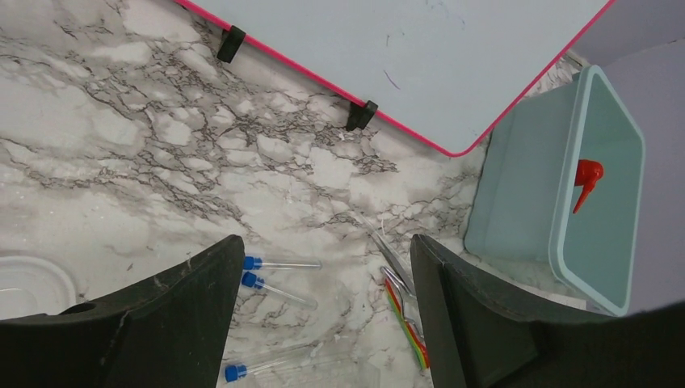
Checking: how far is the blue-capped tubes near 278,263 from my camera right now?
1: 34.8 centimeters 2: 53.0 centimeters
1
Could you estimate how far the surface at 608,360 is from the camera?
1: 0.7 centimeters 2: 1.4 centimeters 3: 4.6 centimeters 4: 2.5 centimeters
3
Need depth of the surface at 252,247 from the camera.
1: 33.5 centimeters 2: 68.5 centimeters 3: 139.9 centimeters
1
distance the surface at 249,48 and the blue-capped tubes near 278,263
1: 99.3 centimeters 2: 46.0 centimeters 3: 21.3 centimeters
3
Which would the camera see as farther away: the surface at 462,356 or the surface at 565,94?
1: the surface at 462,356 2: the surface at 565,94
2
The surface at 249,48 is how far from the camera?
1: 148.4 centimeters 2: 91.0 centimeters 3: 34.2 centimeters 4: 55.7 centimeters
3
